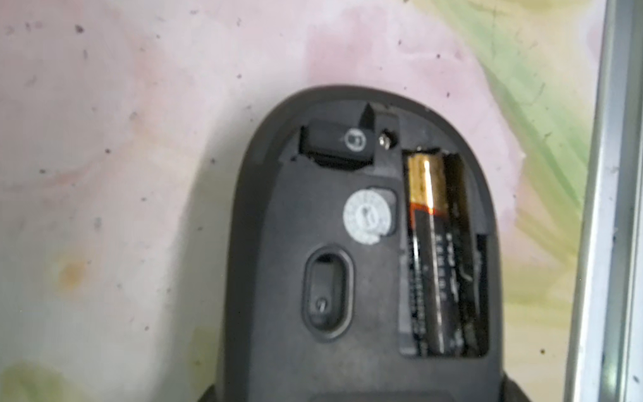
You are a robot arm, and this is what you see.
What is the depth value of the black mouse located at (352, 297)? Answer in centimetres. Around 8.1 cm.
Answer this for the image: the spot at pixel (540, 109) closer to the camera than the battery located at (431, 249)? No.
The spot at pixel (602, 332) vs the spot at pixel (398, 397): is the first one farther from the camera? Yes.
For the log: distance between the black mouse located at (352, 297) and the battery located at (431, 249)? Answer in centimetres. Somewhere around 2.0 cm.
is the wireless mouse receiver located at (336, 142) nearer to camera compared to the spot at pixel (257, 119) Yes.
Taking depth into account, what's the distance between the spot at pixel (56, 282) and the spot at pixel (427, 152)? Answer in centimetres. That's roughly 8.6 cm.
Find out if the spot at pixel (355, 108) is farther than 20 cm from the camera No.
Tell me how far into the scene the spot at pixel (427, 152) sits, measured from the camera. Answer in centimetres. I'd estimate 9.5 cm.
